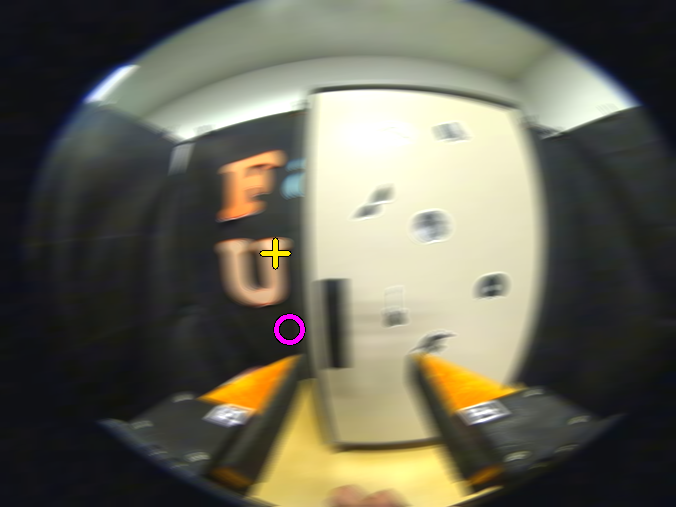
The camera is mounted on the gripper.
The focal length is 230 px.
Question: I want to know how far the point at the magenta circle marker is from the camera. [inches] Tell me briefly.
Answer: It's roughly 35.0 inches from the lens.

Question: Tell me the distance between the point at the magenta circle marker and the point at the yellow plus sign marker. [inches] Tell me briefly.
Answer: I'd say 14.0 inches.

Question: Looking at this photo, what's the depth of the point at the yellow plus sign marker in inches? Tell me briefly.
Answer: 34.5 inches, roughly.

